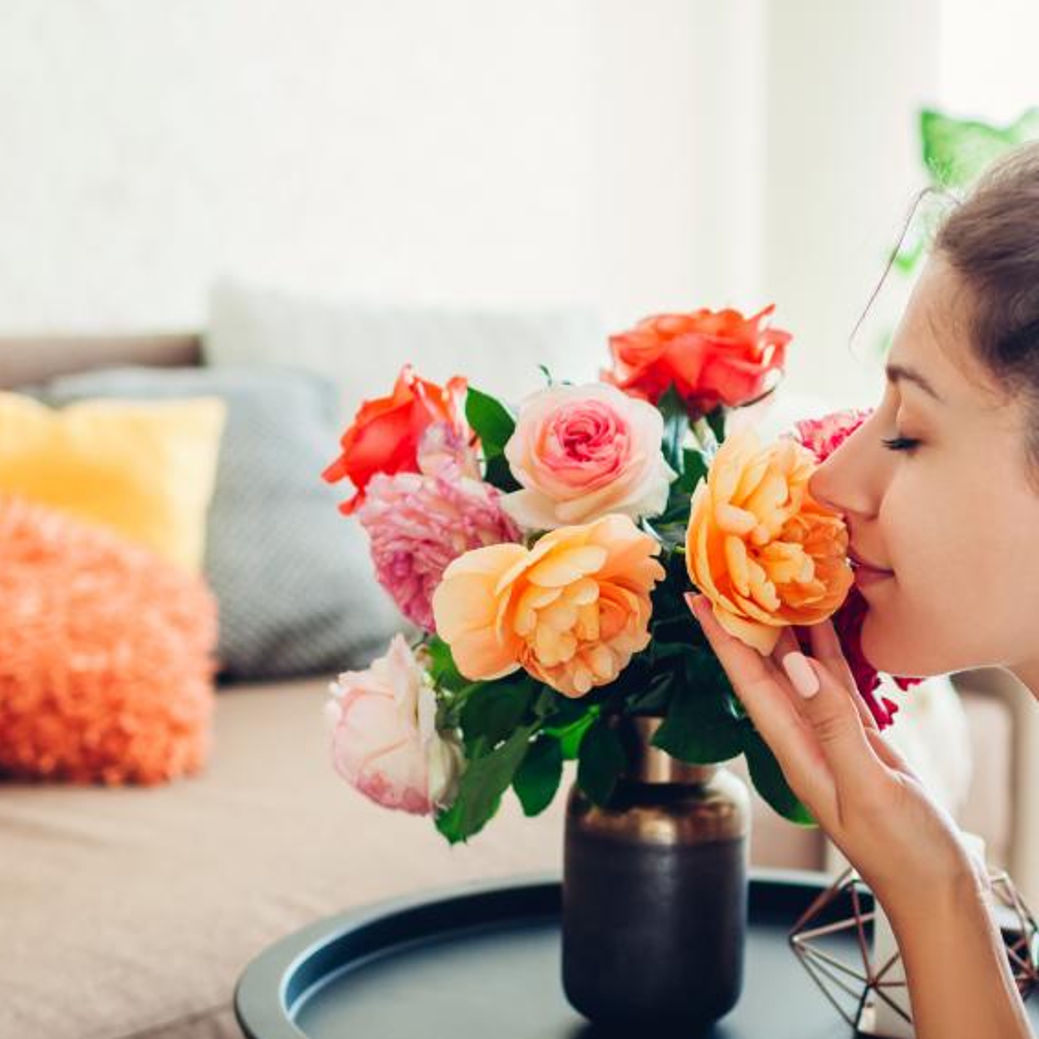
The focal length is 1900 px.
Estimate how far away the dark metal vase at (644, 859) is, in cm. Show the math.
Edge pixels: (654, 721), (648, 1038)
Physical size ≈ 19.8 cm
Size in the image = √((654 − 648)² + (1038 − 721)²) = 317 px
Depth = focal length × physical size ÷ size in the image = 1900 × 19.8 ÷ 317 = 118.7 cm
